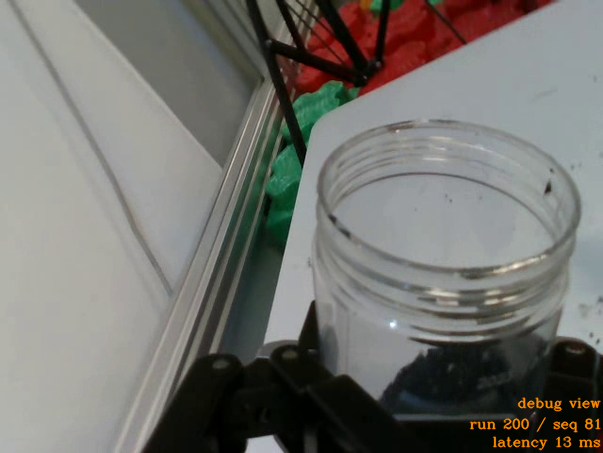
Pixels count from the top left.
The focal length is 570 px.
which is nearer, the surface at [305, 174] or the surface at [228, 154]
the surface at [305, 174]

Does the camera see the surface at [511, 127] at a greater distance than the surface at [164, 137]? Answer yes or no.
no

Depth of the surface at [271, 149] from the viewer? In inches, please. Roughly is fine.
approx. 39 inches

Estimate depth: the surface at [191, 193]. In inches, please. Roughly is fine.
approx. 35 inches

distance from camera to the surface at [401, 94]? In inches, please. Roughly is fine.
approx. 29 inches

